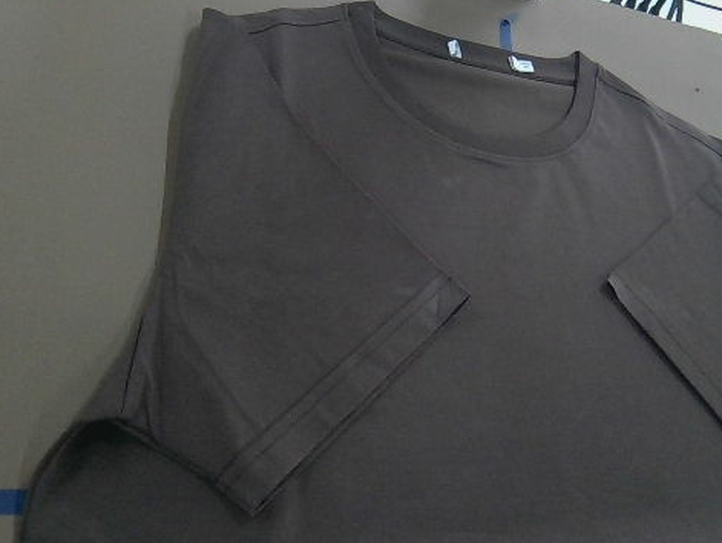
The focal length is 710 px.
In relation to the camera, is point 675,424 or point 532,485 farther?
point 675,424

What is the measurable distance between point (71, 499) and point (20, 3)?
10.67 inches

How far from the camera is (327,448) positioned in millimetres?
350

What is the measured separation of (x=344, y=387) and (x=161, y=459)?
0.093 m

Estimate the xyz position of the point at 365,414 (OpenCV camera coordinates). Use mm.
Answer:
(3, 73, 363)

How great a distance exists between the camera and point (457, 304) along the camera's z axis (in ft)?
1.342

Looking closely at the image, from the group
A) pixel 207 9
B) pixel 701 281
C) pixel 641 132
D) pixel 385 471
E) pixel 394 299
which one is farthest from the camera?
pixel 641 132

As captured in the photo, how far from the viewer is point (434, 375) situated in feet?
1.265

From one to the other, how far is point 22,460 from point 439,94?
0.326 meters

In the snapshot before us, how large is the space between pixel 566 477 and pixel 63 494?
24.7cm

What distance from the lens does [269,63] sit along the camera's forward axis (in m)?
0.443

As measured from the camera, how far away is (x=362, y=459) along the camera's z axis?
1.159ft

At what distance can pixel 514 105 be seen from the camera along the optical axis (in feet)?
1.636

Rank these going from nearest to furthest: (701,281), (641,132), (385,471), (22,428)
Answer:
(22,428), (385,471), (701,281), (641,132)

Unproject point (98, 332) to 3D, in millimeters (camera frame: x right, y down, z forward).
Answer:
(-122, 28, 342)

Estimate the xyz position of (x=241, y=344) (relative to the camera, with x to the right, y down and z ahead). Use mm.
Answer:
(-59, 36, 360)

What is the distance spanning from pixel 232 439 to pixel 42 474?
0.079 meters

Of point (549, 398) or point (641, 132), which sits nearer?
point (549, 398)

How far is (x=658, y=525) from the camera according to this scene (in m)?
0.387

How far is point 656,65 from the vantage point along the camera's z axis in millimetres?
574

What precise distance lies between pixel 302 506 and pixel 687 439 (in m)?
0.238

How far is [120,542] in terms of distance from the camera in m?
0.307

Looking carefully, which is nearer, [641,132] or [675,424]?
[675,424]
